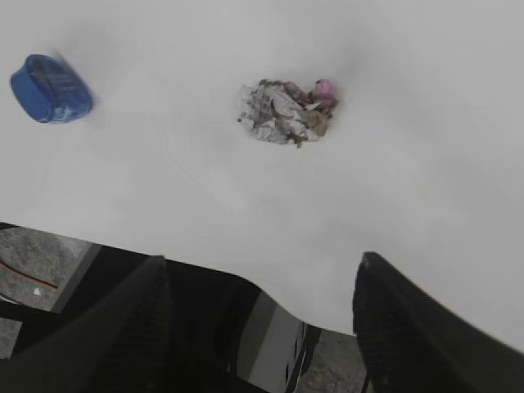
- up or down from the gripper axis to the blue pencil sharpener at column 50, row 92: up
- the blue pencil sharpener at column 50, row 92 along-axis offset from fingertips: 12.2 centimeters
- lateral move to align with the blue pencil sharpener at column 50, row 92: left 11.1 centimeters
